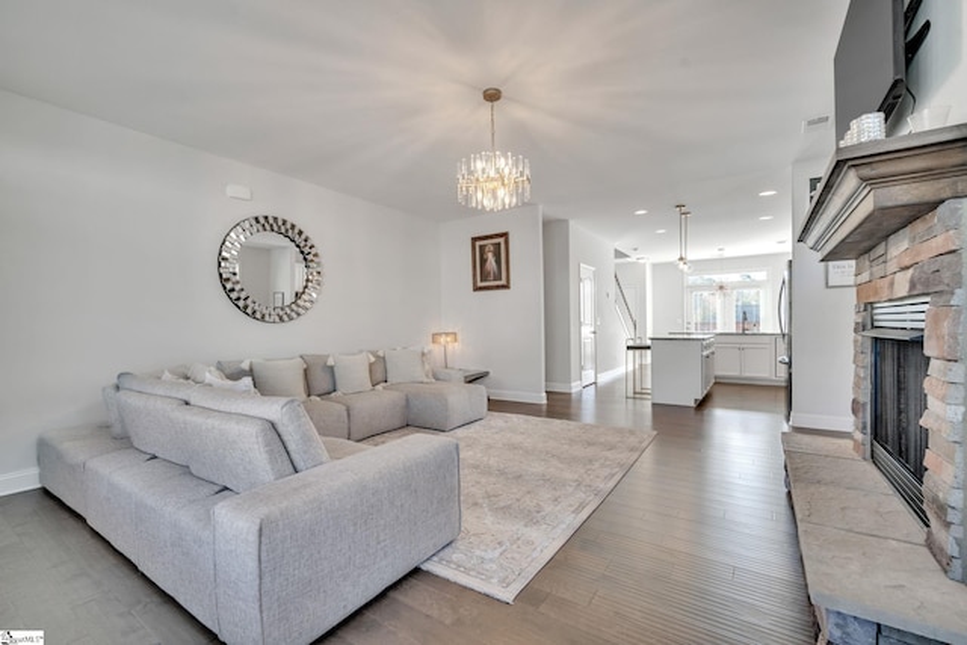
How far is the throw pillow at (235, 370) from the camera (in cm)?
383.4
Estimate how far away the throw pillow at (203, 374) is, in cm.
329.1
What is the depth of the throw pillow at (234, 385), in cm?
256.2
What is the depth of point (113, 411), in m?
2.85
